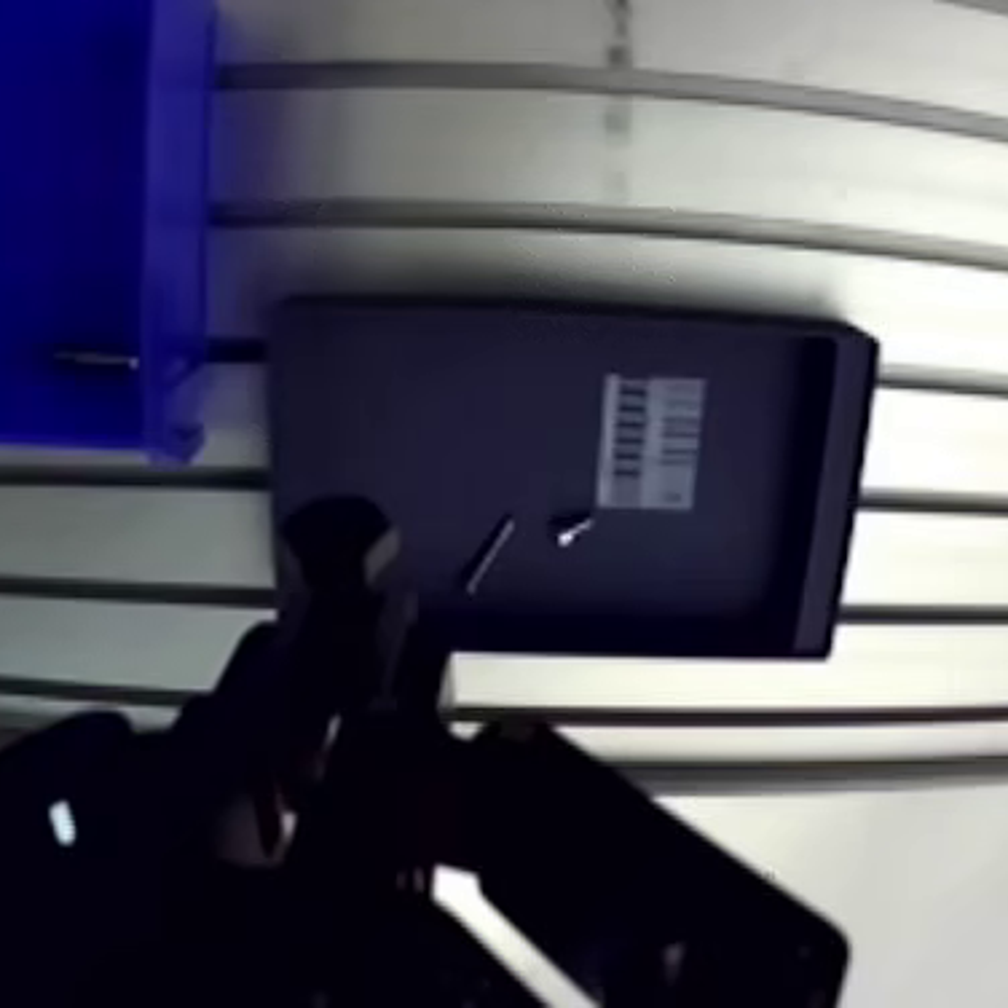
1. How far is the white printed label from where the picture was taken? I need it in m.
0.376 m.
2. Could you tell me whether the white printed label would fit into a gap 0.09 m wide?
Yes.
